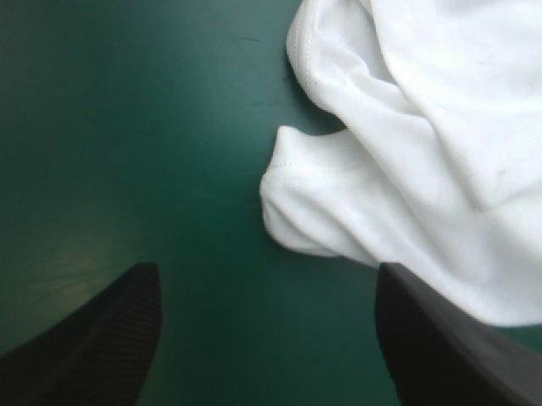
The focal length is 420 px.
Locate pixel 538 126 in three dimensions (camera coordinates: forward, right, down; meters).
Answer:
(0.196, 0.125, -0.026)

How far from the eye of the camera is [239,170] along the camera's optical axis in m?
0.20

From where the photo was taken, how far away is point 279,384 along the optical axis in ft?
0.68

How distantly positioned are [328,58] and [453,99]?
0.204ft

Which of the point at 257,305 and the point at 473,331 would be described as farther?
the point at 257,305

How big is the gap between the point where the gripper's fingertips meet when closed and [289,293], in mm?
88

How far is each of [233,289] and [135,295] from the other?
110 millimetres

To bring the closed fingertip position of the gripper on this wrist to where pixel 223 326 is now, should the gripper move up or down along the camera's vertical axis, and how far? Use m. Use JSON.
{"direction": "down", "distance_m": 0.039}

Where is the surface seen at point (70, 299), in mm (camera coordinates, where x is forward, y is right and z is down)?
(205, -95, 57)

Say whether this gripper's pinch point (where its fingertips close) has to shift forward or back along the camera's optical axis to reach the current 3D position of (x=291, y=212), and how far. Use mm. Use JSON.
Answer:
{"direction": "forward", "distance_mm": 70}

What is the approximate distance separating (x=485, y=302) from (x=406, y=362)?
121 millimetres

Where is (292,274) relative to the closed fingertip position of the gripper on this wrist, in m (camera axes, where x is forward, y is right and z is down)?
(0.084, 0.011, 0.014)

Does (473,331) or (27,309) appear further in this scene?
(27,309)

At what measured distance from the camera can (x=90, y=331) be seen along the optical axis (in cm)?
8.1

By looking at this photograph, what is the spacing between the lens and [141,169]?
7.98 inches

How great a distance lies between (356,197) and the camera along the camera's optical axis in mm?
192

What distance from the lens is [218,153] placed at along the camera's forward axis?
20.2 centimetres

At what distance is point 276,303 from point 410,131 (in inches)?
4.05

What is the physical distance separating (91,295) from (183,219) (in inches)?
2.27

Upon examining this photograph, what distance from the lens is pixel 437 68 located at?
198 millimetres

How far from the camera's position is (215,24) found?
20.1 centimetres

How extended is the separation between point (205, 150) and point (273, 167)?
3.4cm

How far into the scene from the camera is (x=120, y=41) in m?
0.20

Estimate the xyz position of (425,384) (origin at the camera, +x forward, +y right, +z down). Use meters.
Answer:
(0.089, 0.033, 0.043)
